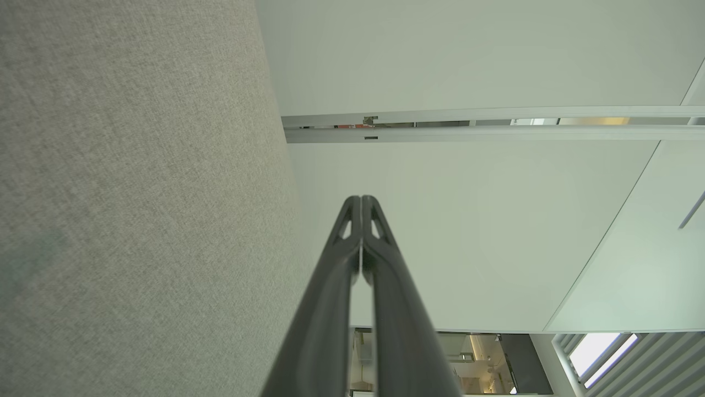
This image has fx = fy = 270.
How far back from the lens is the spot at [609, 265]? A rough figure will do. approximately 95 centimeters
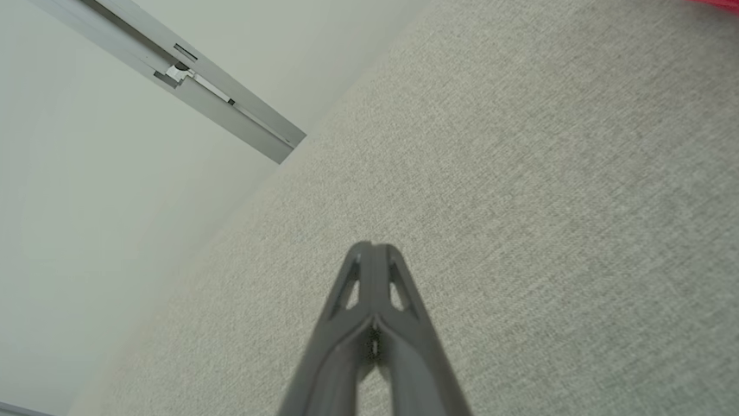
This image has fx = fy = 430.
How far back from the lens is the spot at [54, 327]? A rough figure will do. approximately 89 centimeters
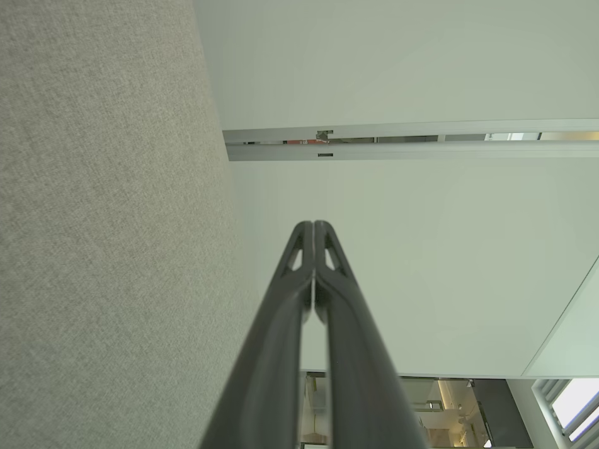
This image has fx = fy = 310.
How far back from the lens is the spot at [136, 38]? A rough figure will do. approximately 21 centimeters
